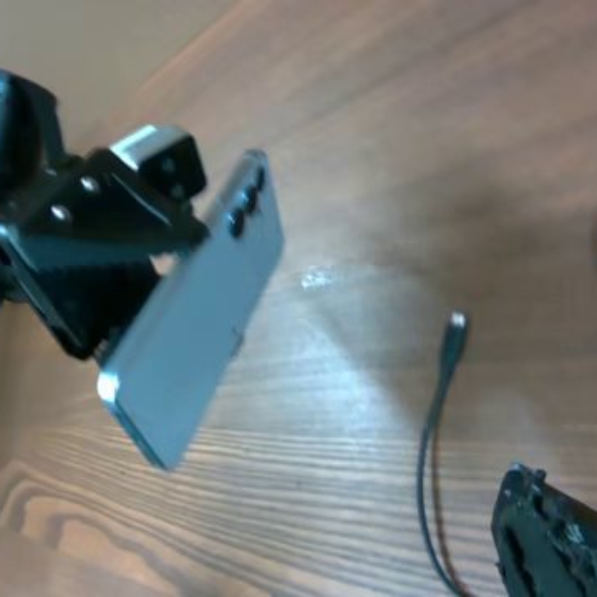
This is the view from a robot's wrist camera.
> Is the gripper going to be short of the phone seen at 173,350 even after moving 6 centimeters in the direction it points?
Yes
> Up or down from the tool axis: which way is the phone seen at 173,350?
Down
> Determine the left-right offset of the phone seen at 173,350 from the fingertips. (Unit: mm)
26 millimeters left
